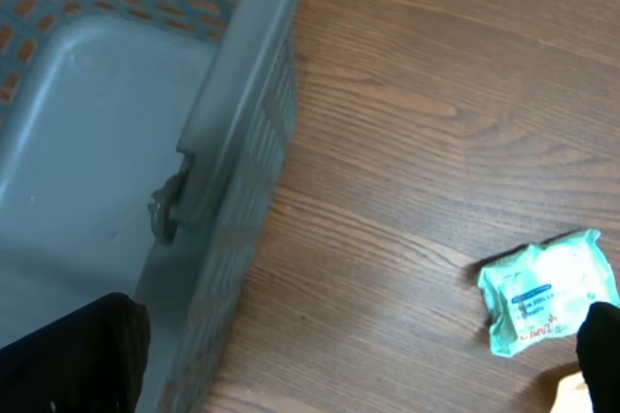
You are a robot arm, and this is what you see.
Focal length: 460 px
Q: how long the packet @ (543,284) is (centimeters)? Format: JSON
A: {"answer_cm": 10.4}
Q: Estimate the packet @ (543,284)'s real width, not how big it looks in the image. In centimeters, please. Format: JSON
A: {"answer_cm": 7.4}
